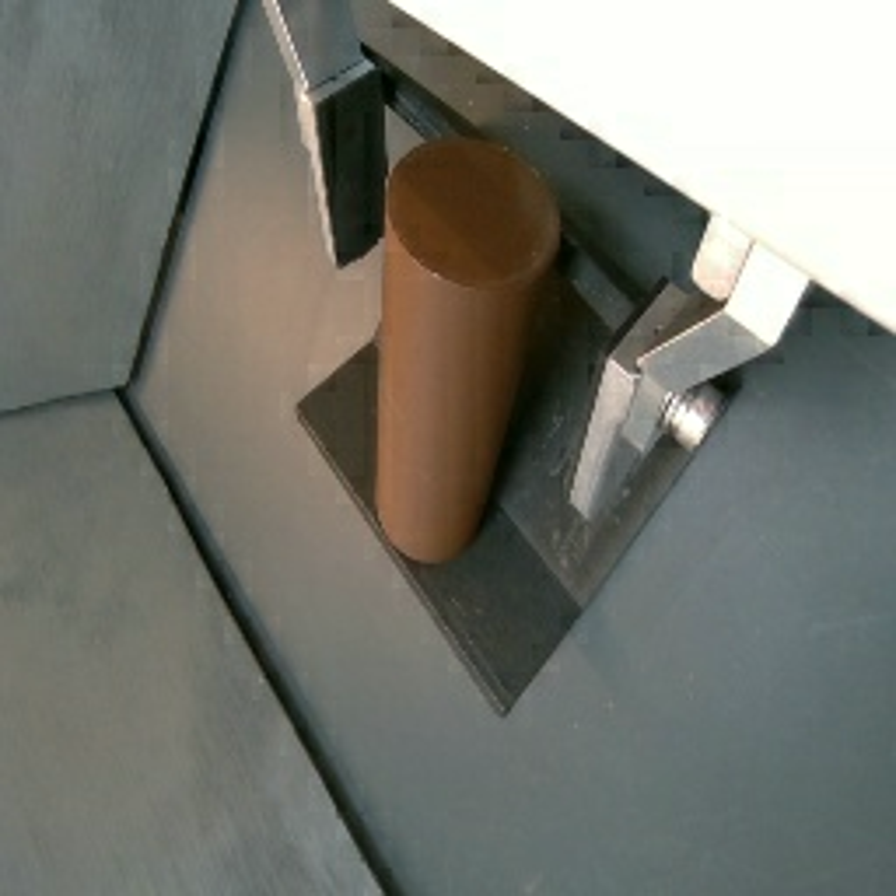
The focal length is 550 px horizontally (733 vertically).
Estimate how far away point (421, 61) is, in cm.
22.0
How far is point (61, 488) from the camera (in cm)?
32.7
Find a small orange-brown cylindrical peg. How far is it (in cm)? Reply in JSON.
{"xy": [470, 229], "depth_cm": 11.9}
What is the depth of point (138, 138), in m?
0.286
